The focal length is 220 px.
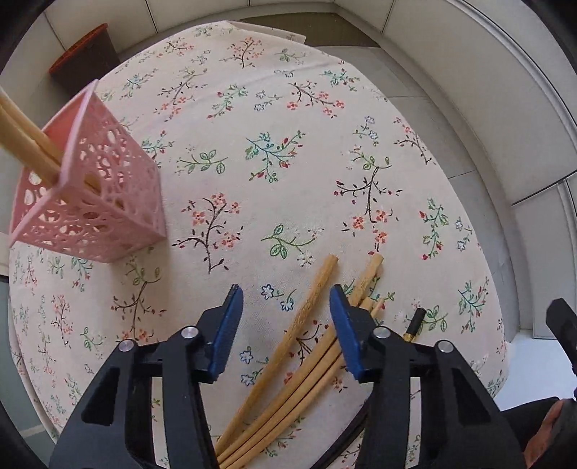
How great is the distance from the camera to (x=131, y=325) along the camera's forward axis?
132 mm

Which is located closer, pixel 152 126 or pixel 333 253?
pixel 333 253

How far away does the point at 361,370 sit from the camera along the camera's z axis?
0.07 metres

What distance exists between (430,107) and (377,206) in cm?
68.1

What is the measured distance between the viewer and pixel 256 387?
0.12m

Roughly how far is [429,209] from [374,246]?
6.5 centimetres

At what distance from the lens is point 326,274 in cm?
14.2

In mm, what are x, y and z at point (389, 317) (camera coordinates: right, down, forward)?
(72, 58, 141)

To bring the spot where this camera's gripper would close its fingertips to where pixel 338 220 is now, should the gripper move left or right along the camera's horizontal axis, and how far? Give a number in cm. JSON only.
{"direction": "right", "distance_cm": 3.5}

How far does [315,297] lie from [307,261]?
0.03 m

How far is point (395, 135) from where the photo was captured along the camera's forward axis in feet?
0.57

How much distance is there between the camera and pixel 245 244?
149 mm

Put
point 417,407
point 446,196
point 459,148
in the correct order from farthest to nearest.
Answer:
point 459,148
point 446,196
point 417,407

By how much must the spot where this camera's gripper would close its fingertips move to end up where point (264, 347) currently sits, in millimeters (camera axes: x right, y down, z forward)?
(-16, 39, 3)

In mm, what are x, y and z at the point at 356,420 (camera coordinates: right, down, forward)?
(51, 139, 119)

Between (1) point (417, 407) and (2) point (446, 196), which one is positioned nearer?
(1) point (417, 407)

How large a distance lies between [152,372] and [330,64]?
30.2 centimetres

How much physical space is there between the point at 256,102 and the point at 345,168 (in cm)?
10.2

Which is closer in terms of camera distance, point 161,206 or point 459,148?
point 161,206

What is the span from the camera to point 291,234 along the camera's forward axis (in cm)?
15.1

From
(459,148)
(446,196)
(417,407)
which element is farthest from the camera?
(459,148)

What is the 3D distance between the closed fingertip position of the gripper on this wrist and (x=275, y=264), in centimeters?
2.4

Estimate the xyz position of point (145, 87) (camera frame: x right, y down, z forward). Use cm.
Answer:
(-17.0, -17.6, 17.8)

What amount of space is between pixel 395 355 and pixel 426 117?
727 mm

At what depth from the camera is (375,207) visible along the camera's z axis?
158mm

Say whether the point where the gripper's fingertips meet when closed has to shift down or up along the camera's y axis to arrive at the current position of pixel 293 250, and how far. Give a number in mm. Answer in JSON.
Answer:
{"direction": "up", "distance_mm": 25}

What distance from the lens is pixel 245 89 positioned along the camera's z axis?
0.601ft
